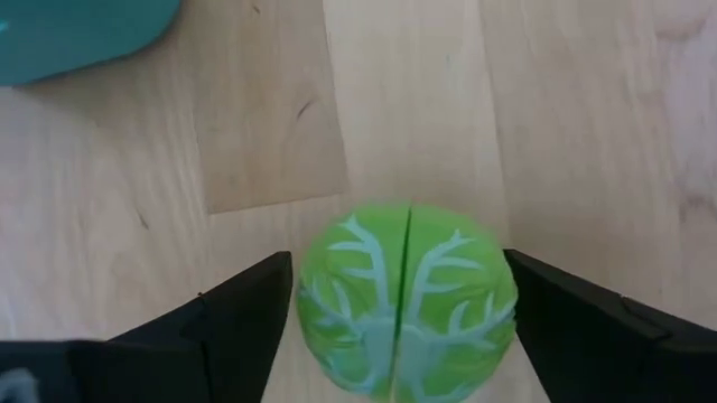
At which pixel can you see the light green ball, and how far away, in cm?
[403,301], 7.5 cm

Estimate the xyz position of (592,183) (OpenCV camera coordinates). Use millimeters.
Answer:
(71, -6, 111)

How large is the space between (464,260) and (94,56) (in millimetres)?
124

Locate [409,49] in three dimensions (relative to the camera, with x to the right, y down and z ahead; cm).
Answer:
(1.6, -4.9, 11.6)

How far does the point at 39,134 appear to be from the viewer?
0.429 ft

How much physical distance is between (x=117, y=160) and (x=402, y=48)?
0.348ft

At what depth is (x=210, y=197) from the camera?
0.124m

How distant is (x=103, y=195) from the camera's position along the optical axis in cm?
12.8

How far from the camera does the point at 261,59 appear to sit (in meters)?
0.121

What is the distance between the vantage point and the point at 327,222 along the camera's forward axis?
12.0cm

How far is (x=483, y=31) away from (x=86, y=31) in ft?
0.372

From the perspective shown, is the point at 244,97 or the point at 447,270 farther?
the point at 244,97

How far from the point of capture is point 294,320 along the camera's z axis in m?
0.122

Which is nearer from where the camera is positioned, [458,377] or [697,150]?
[458,377]

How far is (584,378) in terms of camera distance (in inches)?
2.82

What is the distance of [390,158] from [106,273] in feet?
0.356

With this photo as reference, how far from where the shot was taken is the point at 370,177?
0.118 m

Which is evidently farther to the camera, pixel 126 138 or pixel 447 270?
pixel 126 138
